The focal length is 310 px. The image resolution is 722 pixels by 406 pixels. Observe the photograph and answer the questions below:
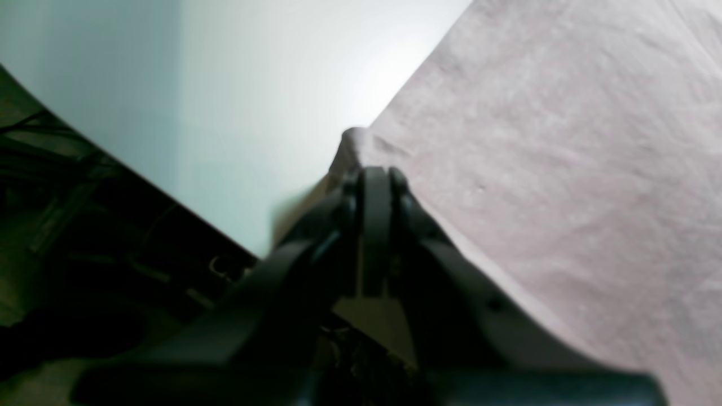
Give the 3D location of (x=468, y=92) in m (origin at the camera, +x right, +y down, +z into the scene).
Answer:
(0.066, -0.074, 0.198)

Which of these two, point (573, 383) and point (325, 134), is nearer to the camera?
point (573, 383)

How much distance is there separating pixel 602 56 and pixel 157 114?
0.991 feet

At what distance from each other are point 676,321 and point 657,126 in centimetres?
14.7

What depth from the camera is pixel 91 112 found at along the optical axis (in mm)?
151

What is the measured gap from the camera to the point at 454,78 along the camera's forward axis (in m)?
0.20

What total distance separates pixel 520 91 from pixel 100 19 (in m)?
0.25

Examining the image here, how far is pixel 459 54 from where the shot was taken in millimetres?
200

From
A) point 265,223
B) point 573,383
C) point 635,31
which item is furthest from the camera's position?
point 635,31

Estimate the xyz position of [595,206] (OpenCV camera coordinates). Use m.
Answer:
(0.161, 0.000, 0.215)

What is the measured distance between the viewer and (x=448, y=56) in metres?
0.20

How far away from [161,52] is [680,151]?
0.36 m

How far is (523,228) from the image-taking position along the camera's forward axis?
0.20 metres

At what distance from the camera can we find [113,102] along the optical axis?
0.15 m

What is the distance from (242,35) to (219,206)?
98 mm

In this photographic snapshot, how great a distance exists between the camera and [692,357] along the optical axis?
0.720 feet

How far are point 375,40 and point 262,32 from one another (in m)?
0.07

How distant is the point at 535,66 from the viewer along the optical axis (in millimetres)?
214

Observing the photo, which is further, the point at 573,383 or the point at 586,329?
the point at 586,329

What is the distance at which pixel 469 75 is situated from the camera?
20.0cm

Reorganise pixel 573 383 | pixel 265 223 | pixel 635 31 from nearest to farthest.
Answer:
pixel 573 383 < pixel 265 223 < pixel 635 31

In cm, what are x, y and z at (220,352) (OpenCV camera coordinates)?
(-2.4, 2.4, 5.0)

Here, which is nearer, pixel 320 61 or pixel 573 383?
pixel 573 383
